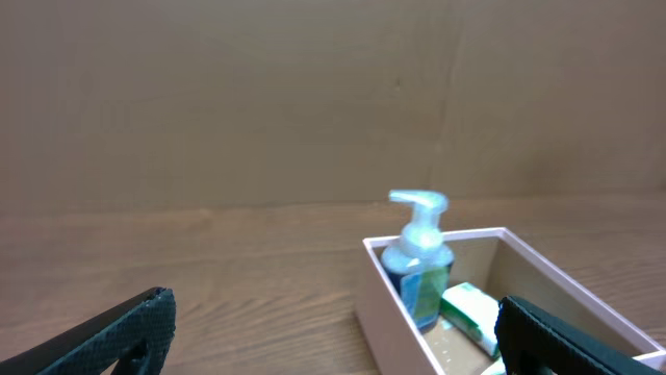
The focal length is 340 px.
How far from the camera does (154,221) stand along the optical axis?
57.2 cm

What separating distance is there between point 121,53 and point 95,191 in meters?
0.235

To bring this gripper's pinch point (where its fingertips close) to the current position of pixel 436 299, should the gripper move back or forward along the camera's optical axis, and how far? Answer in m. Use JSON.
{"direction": "forward", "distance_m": 0.274}

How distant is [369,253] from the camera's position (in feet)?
1.161

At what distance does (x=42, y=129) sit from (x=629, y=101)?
1113 millimetres

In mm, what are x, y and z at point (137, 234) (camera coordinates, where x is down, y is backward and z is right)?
(74, -533, -312)

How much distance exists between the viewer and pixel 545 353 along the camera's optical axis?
0.073 m

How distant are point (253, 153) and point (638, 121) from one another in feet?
2.783

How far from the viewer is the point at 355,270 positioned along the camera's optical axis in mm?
489

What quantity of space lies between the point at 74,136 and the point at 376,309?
0.527 m

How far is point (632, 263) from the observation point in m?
0.548

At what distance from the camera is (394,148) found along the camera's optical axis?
0.654 meters

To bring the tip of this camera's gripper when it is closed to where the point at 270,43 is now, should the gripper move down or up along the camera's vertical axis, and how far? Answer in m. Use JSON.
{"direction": "up", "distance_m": 0.261}

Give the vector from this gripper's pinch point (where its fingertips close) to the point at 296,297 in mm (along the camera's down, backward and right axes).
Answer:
(105, -335, -47)

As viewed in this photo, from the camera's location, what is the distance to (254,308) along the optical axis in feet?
1.340

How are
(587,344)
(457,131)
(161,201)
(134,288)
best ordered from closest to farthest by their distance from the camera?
(587,344), (134,288), (161,201), (457,131)

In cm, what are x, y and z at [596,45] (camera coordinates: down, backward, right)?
(-27.9, -65.2, 51.3)

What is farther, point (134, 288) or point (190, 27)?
point (190, 27)

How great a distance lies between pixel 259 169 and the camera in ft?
2.014

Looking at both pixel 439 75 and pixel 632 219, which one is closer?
pixel 439 75

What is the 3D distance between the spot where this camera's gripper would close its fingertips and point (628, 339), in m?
0.323

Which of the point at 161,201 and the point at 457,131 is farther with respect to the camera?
the point at 457,131

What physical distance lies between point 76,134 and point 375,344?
540 millimetres

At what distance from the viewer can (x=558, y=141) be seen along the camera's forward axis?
0.729 metres

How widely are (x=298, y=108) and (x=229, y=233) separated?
0.240 m

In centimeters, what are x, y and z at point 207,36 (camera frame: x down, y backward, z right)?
(-22.8, -50.5, -19.0)

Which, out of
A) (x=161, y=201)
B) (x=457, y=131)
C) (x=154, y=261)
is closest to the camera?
(x=154, y=261)
